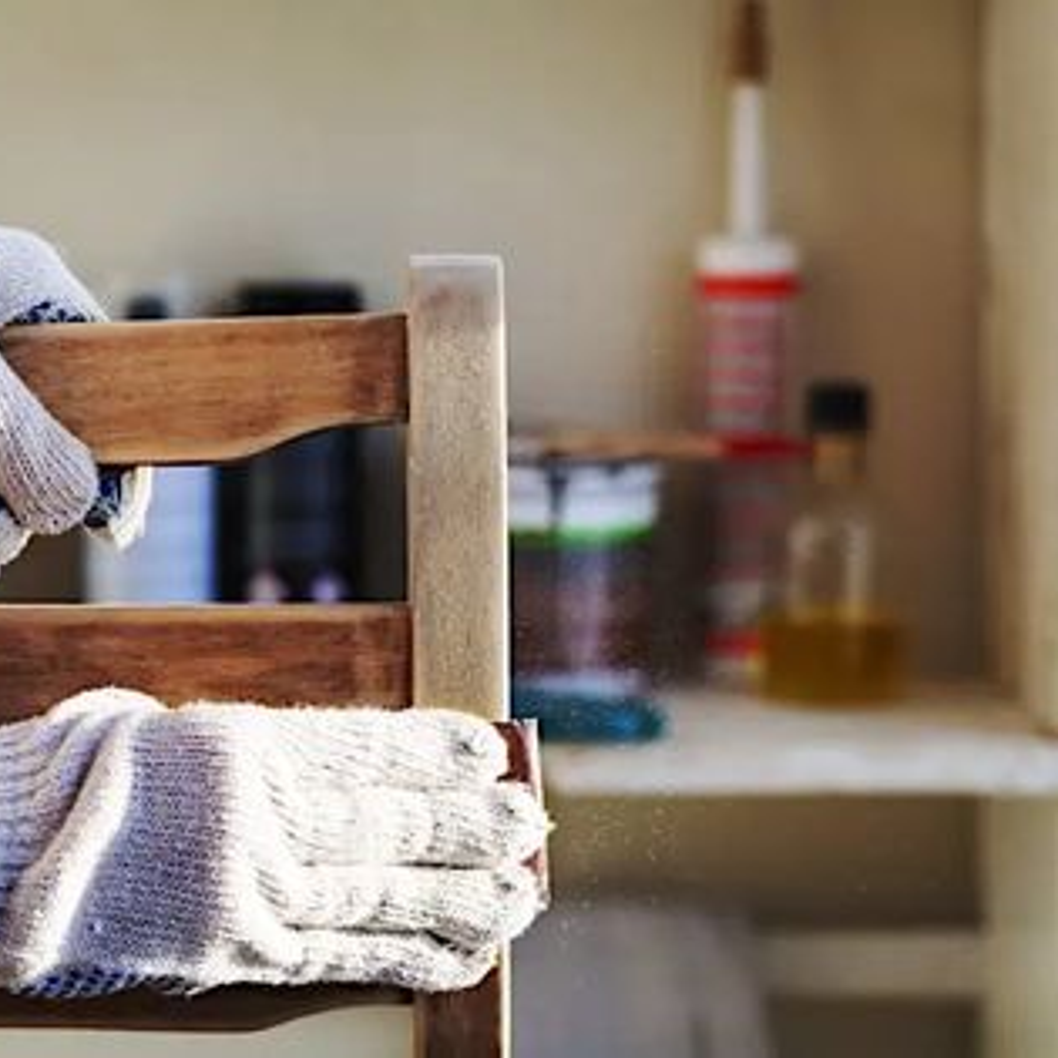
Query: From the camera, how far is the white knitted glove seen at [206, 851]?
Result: Approximately 125.6 centimetres
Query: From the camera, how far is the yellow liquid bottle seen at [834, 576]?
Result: Approximately 257.9 centimetres
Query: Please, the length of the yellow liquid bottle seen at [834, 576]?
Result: Approximately 18.2 centimetres
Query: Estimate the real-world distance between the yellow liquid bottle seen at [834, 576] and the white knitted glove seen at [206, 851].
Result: Approximately 136.9 centimetres
